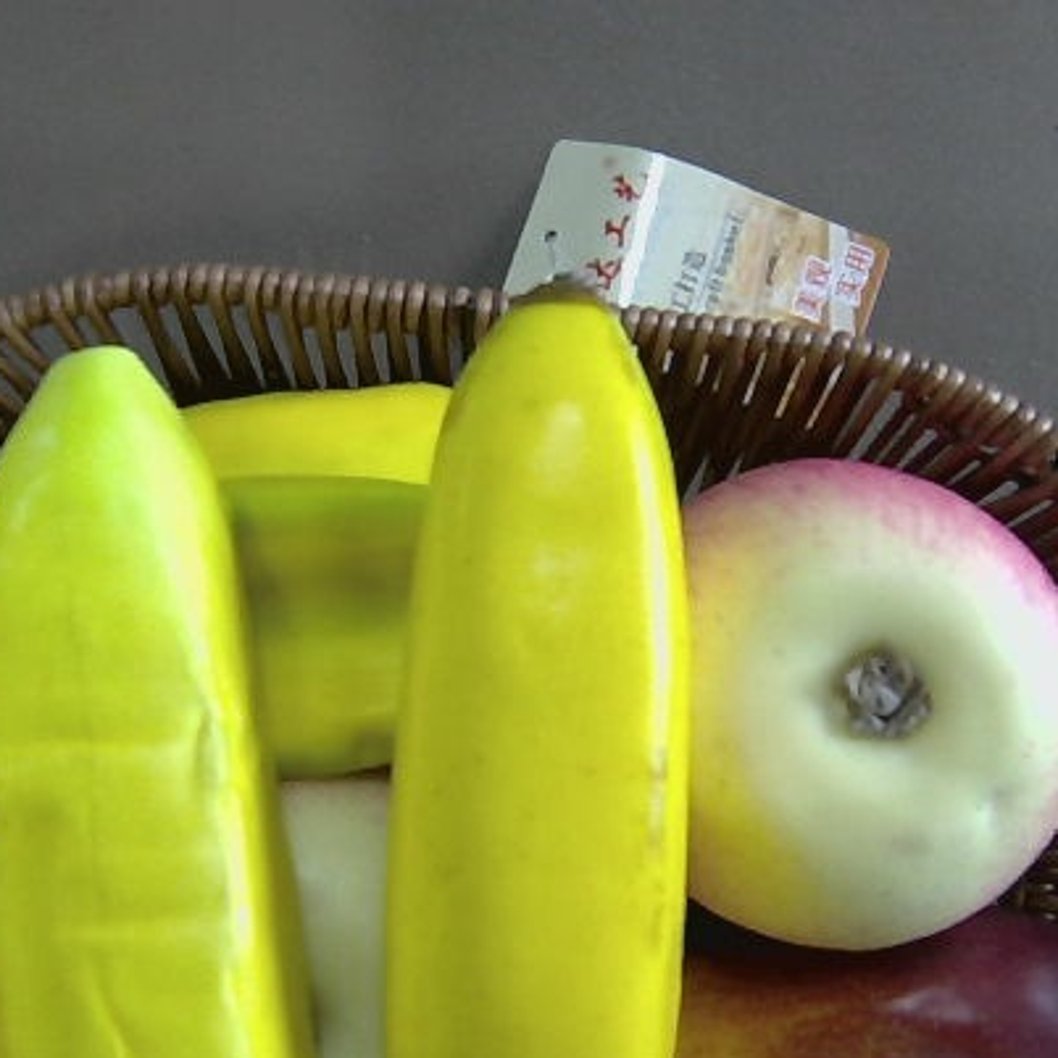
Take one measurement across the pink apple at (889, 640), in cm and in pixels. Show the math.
Actual span ~ 7.4 cm
Endpoints: (887, 468), (894, 942)
Apparent span = sqrt((894 - 887)**2 + (942 - 468)**2) = 474 px
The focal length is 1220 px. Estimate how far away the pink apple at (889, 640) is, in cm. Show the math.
Distance from the camera = focal length * actual span / apparent span = 1220 * 7.4 / 474 = 19.0 cm
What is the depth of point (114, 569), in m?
0.157
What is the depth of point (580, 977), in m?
0.150
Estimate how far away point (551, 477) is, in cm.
15.8
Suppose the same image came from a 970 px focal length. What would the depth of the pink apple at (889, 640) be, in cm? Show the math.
Distance from the camera = focal length * actual span / apparent span = 970 * 7.4 / 474 = 15.1 cm
